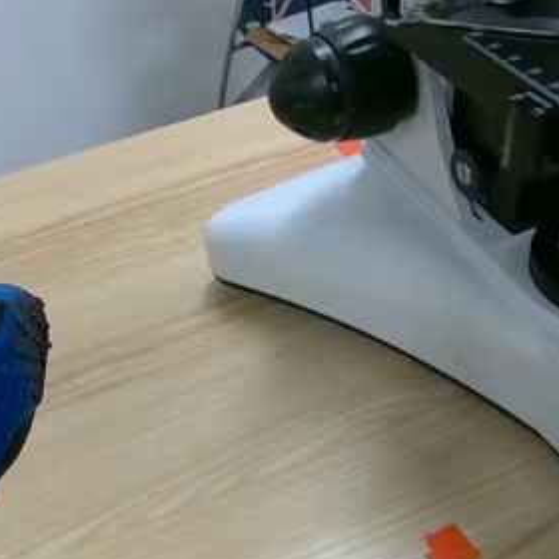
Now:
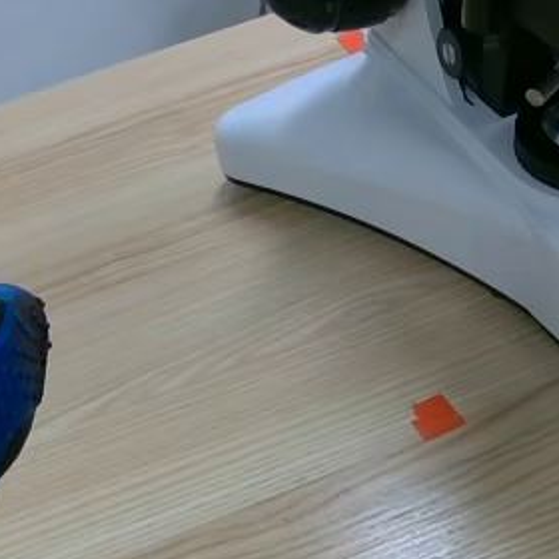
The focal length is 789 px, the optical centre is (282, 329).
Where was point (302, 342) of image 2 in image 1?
[303, 462]
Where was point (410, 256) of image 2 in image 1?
[411, 368]
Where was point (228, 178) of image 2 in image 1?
[217, 278]
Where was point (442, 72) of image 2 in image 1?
[451, 187]
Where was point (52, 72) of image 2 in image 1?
[11, 134]
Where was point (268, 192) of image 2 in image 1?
[260, 294]
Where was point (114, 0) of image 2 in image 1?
[76, 64]
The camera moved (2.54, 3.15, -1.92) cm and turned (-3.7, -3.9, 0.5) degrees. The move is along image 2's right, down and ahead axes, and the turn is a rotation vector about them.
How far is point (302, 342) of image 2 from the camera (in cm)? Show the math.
In image 1: (303, 462)
Lens distortion: small
With the camera's turn undone = (303, 462) rotated by (3.7, 3.9, -0.5) degrees = (357, 410)
Disparity in y = 410 - 342 = 68 px
Pixels from centre = 410 - 329 = 81 px
Depth = (focal length · move down - pixels from centre · move ahead) / disparity = (789 · 3.15 - 81 · (-1.92)) / 68 = (2485.35 - (-155.52)) / 68 = 2640.87 / 68 = 38.8 cm
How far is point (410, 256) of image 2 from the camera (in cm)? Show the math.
In image 1: (411, 368)
Lens distortion: small
With the camera's turn undone = (411, 368) rotated by (3.7, 3.9, -0.5) degrees = (467, 316)
Disparity in y = 316 - 256 = 60 px
Pixels from centre = 316 - 329 = -13 px
Depth = (focal length · move down - pixels from centre · move ahead) / disparity = (789 · 3.15 - (-13) · (-1.92)) / 60 = (2485.35 - 24.96) / 60 = 2460.39 / 60 = 41.0 cm
